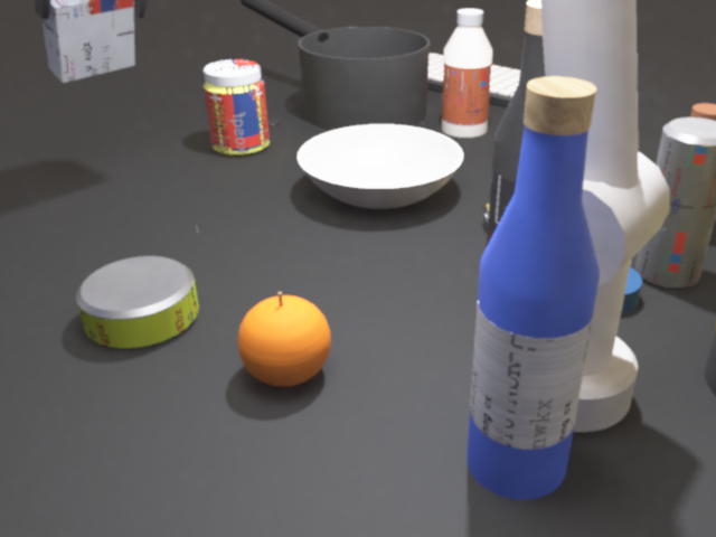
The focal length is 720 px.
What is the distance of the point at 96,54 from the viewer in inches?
26.78

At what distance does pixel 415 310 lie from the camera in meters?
0.57

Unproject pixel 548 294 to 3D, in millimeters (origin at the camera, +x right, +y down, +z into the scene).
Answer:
(90, 12, 334)

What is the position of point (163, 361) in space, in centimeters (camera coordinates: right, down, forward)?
(-13.9, 6.7, 52.6)

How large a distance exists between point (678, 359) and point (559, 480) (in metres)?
0.16

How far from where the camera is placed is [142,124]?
3.127 feet

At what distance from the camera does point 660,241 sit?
0.57 metres

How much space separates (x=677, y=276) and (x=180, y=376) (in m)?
0.40

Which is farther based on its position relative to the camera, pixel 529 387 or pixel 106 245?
pixel 106 245

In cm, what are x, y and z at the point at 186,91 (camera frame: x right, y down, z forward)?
(-25.2, -26.1, 107.3)

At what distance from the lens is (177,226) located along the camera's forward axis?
0.71 metres

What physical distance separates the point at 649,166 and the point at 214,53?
1.00m

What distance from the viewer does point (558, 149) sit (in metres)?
0.31

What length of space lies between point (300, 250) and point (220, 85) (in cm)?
25.7

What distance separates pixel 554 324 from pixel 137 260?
0.36m

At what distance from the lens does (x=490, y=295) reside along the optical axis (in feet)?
1.16

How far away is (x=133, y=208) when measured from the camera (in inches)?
29.20

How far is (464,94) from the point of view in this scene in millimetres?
866

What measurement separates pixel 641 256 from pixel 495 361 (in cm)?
28.7
